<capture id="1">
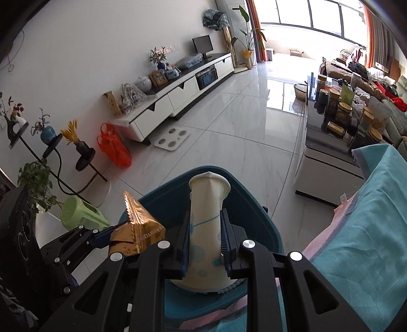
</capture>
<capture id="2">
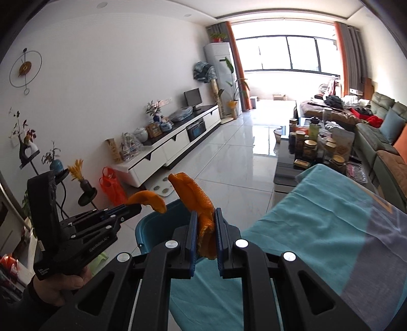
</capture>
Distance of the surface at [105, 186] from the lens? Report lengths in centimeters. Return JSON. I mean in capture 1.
{"value_cm": 126.6}
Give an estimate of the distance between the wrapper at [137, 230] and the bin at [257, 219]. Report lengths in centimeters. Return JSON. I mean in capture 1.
{"value_cm": 15.6}
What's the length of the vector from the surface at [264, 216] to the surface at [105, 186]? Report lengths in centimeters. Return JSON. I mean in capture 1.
{"value_cm": 148.4}
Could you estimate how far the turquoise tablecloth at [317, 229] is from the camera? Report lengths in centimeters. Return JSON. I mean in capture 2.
{"value_cm": 20.2}
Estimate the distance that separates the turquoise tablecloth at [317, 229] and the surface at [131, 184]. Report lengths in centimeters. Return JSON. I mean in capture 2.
{"value_cm": 166.6}
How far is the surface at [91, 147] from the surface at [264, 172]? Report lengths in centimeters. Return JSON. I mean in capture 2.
{"value_cm": 186.4}
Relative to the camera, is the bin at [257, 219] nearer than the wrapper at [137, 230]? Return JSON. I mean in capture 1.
{"value": false}
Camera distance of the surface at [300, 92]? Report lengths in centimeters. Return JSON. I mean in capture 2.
{"value_cm": 351.9}
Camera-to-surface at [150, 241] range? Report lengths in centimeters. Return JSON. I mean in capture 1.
{"value_cm": 13.3}
